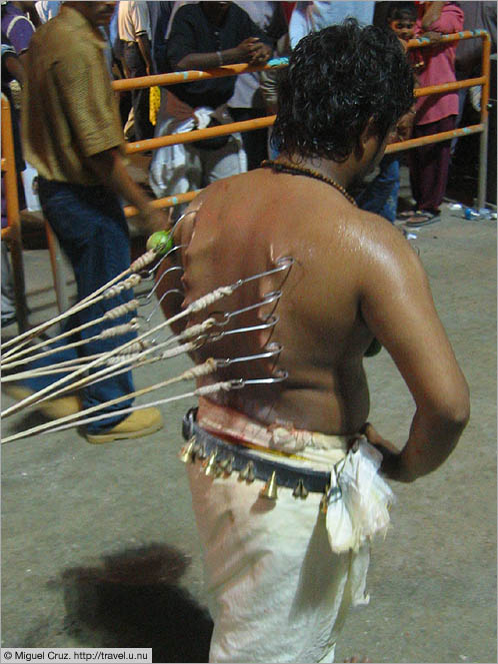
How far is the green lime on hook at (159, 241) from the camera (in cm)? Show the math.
Edge pixels: (146, 242), (172, 242)
True span ≈ 5.9 cm
Apparent span = 172 - 146 = 26 px
Focal length ≈ 810 px
Depth = focal length × true span / apparent span = 810 × 5.9 / 26 = 183.8 cm
